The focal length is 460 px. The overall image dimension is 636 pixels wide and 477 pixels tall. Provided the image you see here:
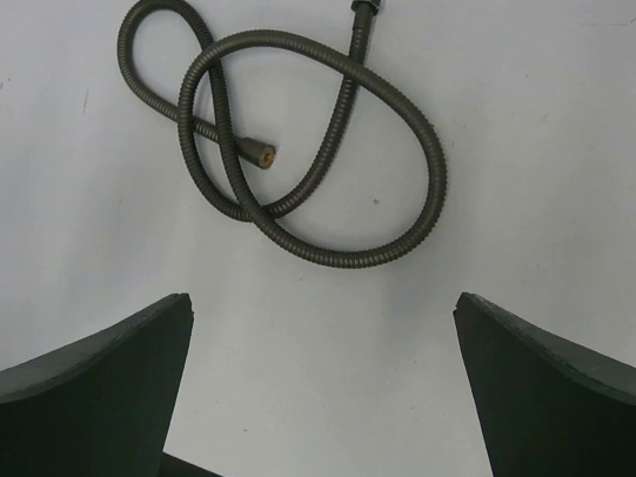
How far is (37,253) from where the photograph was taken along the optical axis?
0.496 meters

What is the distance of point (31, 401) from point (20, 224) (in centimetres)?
52.5

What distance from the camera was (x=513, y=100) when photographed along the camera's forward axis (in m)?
0.333

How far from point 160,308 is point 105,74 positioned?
1.466 feet

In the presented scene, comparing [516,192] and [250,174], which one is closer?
[516,192]

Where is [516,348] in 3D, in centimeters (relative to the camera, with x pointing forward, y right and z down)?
(10.2, 4.5, 2.5)

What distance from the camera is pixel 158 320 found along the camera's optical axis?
0.400ft

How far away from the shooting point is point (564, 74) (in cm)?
32.2

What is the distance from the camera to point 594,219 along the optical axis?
30.2cm

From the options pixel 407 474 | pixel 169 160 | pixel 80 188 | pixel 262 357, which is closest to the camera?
pixel 407 474

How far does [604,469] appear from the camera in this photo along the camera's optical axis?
0.069m

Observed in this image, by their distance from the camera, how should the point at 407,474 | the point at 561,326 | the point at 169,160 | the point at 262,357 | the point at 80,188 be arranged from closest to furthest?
the point at 561,326, the point at 407,474, the point at 262,357, the point at 169,160, the point at 80,188

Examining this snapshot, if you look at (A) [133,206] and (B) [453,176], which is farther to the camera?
(A) [133,206]

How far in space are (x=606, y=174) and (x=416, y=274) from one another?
14.3 centimetres

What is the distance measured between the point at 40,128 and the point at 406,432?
0.495 metres

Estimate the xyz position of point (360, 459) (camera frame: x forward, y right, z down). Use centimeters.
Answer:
(33.9, 3.2, 16.7)

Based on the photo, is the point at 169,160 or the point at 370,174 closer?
the point at 370,174

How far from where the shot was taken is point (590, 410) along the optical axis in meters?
0.073

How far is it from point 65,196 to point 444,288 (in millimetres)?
402

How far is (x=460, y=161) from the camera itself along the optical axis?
1.119ft

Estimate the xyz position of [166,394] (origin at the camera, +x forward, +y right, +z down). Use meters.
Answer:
(0.128, -0.043, 0.044)

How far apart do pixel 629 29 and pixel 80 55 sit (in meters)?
0.514

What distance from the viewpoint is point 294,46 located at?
0.388 meters
